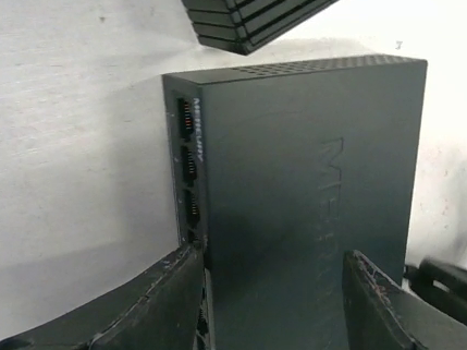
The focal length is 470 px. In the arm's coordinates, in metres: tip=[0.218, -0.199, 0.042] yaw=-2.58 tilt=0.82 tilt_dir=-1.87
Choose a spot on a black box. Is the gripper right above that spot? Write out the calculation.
Black box: at (294, 132)
Spot straight below the gripper: (252, 245)
Gap right in the picture ~ 0.017 m
Gap up in the picture ~ 0.036 m
Picture right, in the arm's axes = (cos(yaw), sin(yaw)) = (cos(-2.58), sin(-2.58)) = (-0.846, -0.533)
Picture up, in the arm's axes = (-sin(yaw), cos(yaw)) = (0.533, -0.846)
Move = gap right * picture right + gap up * picture up = 0.017 * (-0.846, -0.533) + 0.036 * (0.533, -0.846) = (0.005, -0.040) m
Goal = tip + move = (0.218, -0.199) + (0.005, -0.040) = (0.223, -0.239) m
Distance to move = sqrt(0.005**2 + (-0.040)**2) = 0.040 m
Lined up (within 0.02 m)? 0.040 >= 0.02, so no
